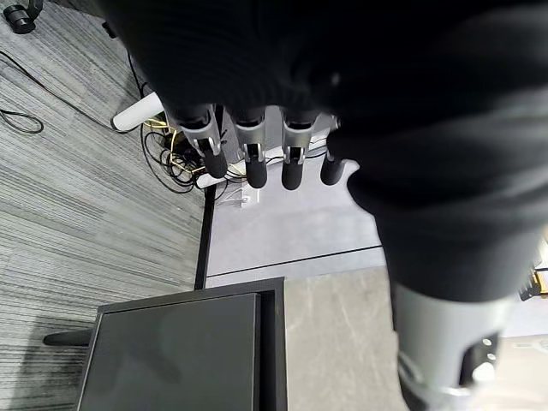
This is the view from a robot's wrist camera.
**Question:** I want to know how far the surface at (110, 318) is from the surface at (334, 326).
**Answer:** 16.1 inches

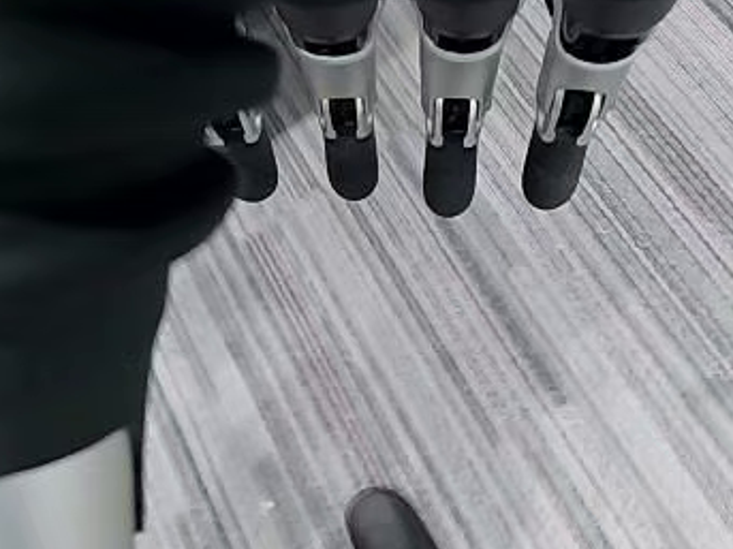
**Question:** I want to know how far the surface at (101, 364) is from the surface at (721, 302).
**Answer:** 24.3 inches

